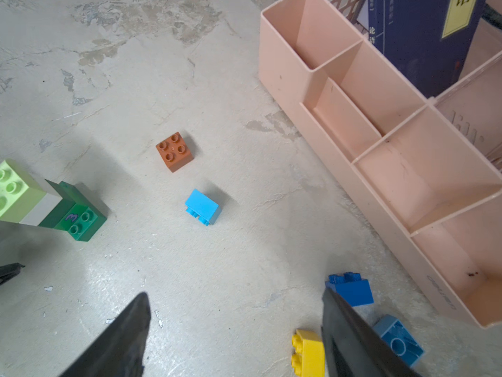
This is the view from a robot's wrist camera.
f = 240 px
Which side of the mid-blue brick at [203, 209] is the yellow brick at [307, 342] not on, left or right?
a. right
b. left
b
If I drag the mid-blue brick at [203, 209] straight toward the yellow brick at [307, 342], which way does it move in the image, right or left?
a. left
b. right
b
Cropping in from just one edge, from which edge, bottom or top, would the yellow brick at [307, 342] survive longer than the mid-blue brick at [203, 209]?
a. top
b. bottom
a
